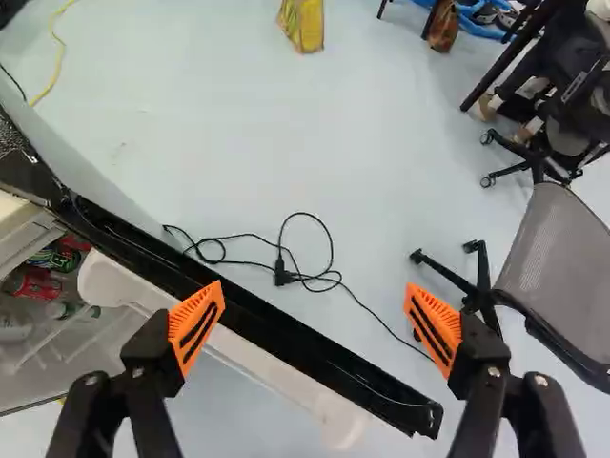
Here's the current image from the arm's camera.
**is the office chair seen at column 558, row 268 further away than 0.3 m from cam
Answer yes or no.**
yes

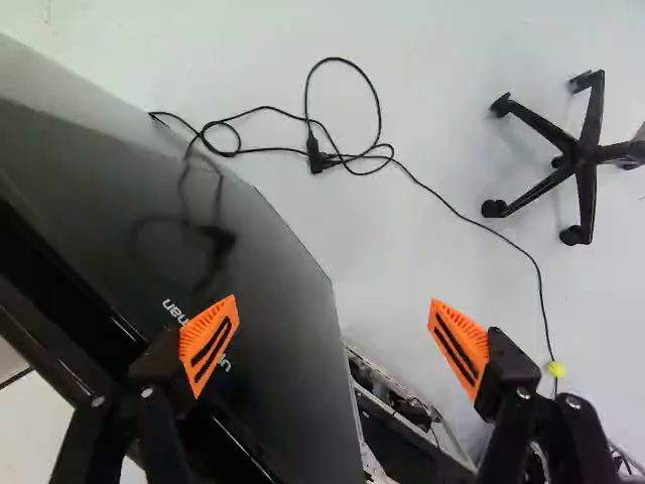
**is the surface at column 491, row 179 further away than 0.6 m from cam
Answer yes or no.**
yes

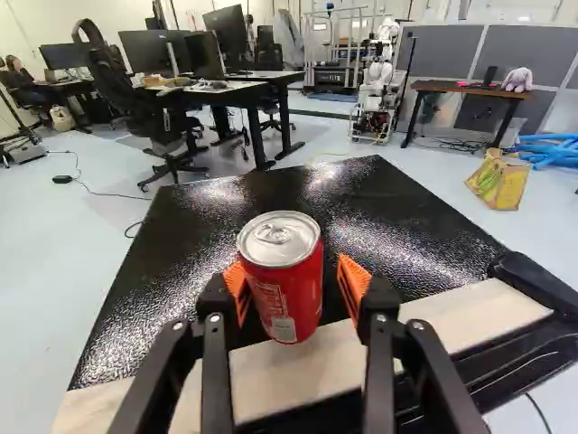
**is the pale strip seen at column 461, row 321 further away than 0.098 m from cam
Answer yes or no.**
yes

